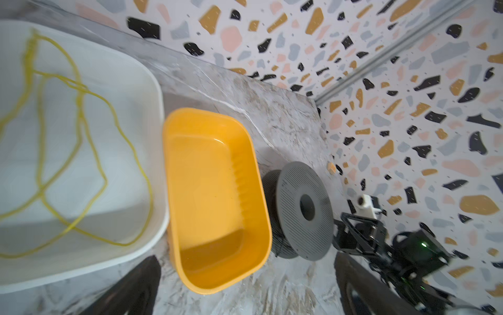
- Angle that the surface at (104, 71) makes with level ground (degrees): 84
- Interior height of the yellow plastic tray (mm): 64
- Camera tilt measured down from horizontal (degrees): 45
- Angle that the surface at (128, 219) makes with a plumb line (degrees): 87
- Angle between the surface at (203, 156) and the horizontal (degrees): 2
